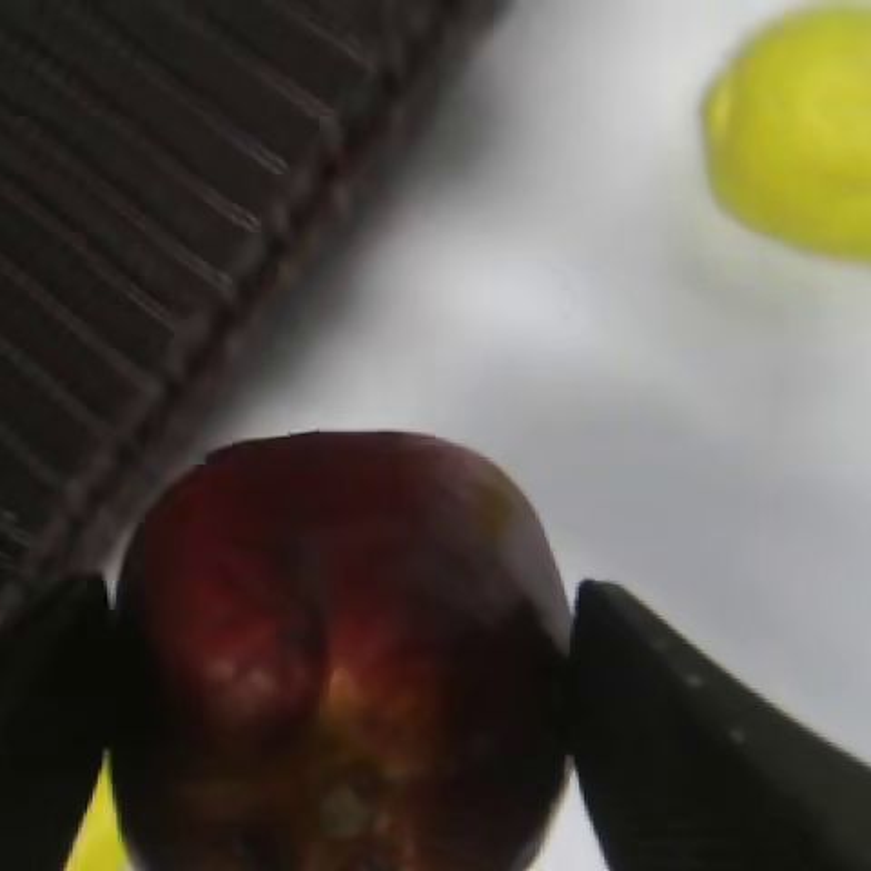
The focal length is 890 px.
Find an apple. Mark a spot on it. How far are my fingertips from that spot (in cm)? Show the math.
Where the fingertips would meet: pixel (336, 641), depth ≈ 12.0 cm
Apple: pixel (345, 608), depth ≈ 9.7 cm
Forward = object depth - fingertip depth = 9.7 - 12.0 = -2.3 cm
Right of the fingertips ≈ 0.1 cm
Down from the fingertips ≈ -1.0 cm
Straight-line distance = sqrt(forward^2 + right^2 + down^2) = sqrt((-2.3)^2 + 0.1^2 + (-1.0)^2) = 2.5 cm
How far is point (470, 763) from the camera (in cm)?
9.7
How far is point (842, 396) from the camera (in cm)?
28.0
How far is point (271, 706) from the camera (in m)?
0.09
